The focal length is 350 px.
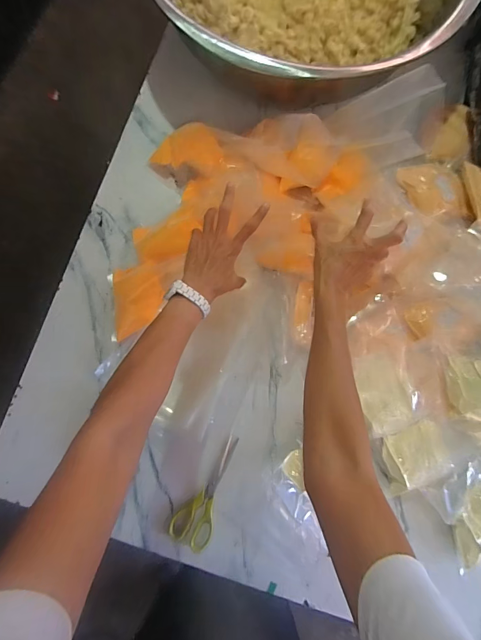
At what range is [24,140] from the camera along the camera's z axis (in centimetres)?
139.4

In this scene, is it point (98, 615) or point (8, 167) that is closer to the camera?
point (98, 615)

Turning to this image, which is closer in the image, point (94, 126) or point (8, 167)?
point (8, 167)

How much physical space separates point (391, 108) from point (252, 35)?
0.260m

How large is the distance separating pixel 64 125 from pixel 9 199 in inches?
15.36

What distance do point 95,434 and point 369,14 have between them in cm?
76.5

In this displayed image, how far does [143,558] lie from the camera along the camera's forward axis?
1.899 ft

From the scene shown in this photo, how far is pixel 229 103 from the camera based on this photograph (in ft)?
2.112

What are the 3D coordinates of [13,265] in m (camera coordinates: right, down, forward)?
(-0.959, -0.229, 1.465)

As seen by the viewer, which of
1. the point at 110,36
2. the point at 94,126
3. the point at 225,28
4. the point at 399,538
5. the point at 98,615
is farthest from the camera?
the point at 94,126

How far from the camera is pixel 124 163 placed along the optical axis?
0.643 m

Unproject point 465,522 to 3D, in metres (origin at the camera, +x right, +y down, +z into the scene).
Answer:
(0.355, 0.320, 0.547)

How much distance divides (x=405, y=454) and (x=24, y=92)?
1.717 m

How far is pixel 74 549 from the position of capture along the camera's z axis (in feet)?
0.745

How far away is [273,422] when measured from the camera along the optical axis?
0.582 meters

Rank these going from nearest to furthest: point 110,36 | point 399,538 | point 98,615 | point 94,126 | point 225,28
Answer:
point 399,538 < point 98,615 < point 225,28 < point 110,36 < point 94,126

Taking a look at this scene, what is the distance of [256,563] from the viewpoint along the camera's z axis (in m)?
0.560

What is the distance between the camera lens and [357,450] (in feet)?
1.162

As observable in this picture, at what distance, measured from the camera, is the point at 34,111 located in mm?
1372

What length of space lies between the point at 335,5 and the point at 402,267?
453mm

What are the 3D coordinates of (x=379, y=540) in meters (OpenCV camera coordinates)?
(0.114, 0.181, 0.284)

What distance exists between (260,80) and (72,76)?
1.179 meters

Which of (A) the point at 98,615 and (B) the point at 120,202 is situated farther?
(B) the point at 120,202
